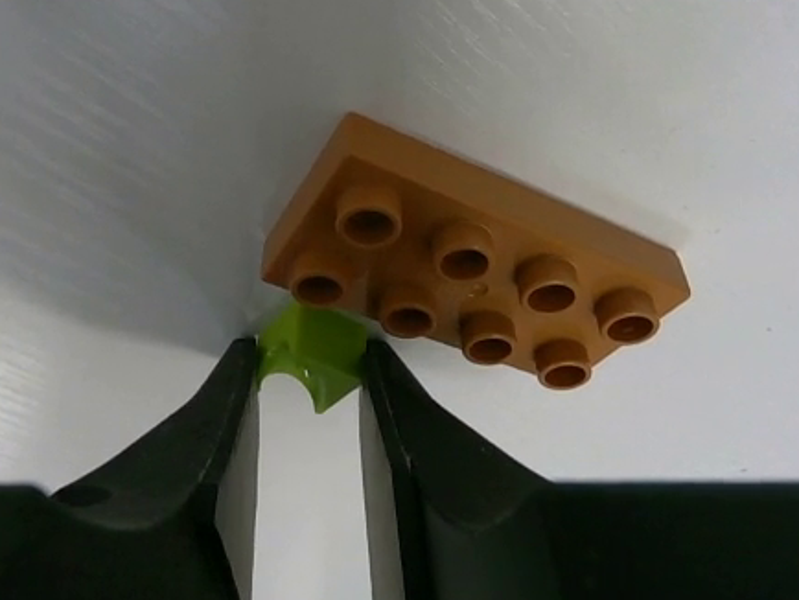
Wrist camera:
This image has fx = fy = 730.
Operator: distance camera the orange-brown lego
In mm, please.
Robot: 102 millimetres.
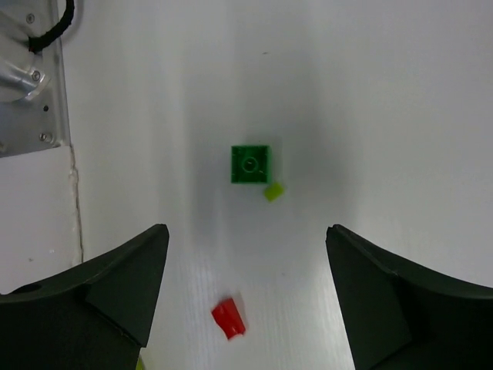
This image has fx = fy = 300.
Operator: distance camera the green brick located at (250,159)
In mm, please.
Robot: 254 millimetres.
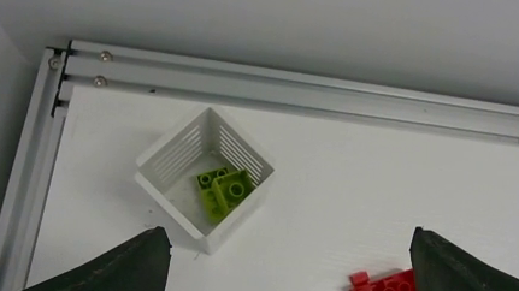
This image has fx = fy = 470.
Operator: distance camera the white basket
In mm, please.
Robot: 431 millimetres.
